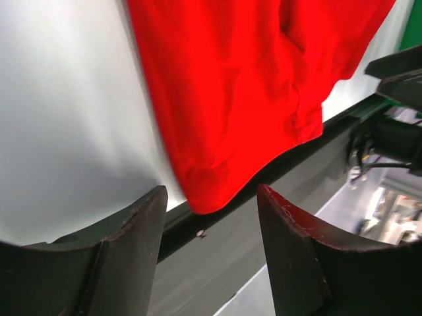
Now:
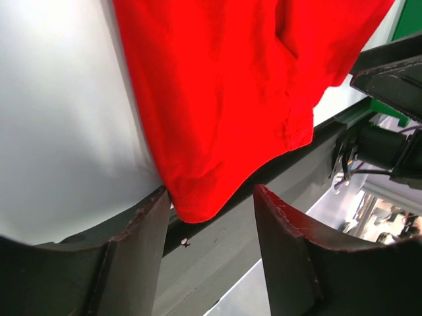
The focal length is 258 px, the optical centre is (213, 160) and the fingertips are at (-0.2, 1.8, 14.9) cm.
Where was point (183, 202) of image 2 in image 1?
[195, 193]
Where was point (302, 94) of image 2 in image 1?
[310, 88]
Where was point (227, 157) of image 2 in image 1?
[238, 150]
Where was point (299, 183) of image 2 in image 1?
[313, 178]
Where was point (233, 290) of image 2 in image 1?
[250, 284]
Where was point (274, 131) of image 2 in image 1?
[283, 125]
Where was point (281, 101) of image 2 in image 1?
[289, 96]
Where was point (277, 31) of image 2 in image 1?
[282, 27]
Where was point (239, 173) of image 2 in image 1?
[250, 166]
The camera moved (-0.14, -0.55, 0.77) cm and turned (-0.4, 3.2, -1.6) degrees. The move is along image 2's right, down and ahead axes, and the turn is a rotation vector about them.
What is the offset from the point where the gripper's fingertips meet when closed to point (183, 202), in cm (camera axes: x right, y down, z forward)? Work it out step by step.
Match in image 1: (195, 193)
Lens distortion: small
Without the rotation = (195, 193) rotated by (0.4, -3.2, 1.6) degrees = (180, 191)
Parallax in y = 191 − 202 = -11 px
Pixels from centre = 191 − 160 = 31 px
Depth = (focal length × move down − pixels from centre × move ahead) ÷ parallax = (258 × (-0.55) − 31 × 0.77) ÷ (-11) = (-141.9 − 23.87) ÷ (-11) = -165.77 ÷ (-11) = 15.1 cm
Right of the camera = (x − centre x) × depth ÷ focal length = (183 − 213) × 15.1 ÷ 258 = -1.8 cm
Down from the camera = (y − centre y) × depth ÷ focal length = (202 − 160) × 15.1 ÷ 258 = 2.5 cm
Offset = (right, down, depth) − fingertips = (-1.8, 2.5, 15.1) − (-0.2, 1.8, 14.9) = (-1.6, 0.7, 0.2) cm
Between the fingers? yes
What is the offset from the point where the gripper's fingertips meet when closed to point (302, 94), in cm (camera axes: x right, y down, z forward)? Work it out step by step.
Match in image 1: (310, 88)
Lens distortion: small
Without the rotation = (310, 88) rotated by (0.4, -3.2, 1.6) degrees = (296, 90)
Parallax in x = 296 − 302 = -6 px, too small to triangulate
Depth by eye ≈ 17.8 cm
Right of the camera = (x − centre x) × depth ÷ focal length = (302 − 213) × 17.8 ÷ 258 = 6.1 cm
Down from the camera = (y − centre y) × depth ÷ focal length = (94 − 160) × 17.8 ÷ 258 = -4.6 cm
Offset = (right, down, depth) − fingertips = (6.1, -4.6, 17.8) − (-0.2, 1.8, 14.9) = (6.3, -6.4, 2.9) cm
Between the fingers? no
